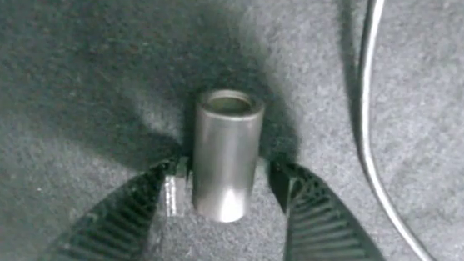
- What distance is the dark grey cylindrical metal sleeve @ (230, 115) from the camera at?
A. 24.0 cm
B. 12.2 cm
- B.
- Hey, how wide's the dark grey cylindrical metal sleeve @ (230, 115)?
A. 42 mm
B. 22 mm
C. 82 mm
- B.
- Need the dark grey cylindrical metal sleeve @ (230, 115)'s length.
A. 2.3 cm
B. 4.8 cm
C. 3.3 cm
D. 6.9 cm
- B.
